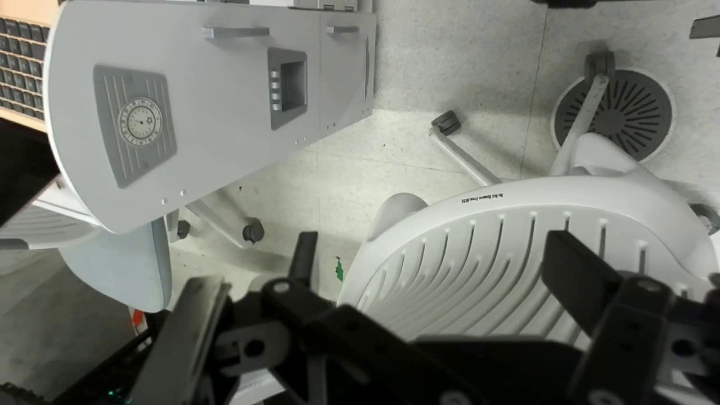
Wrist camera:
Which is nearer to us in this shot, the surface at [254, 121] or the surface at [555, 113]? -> the surface at [254, 121]
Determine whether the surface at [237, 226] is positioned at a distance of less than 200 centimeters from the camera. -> yep
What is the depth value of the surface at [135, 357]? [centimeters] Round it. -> 200 centimeters
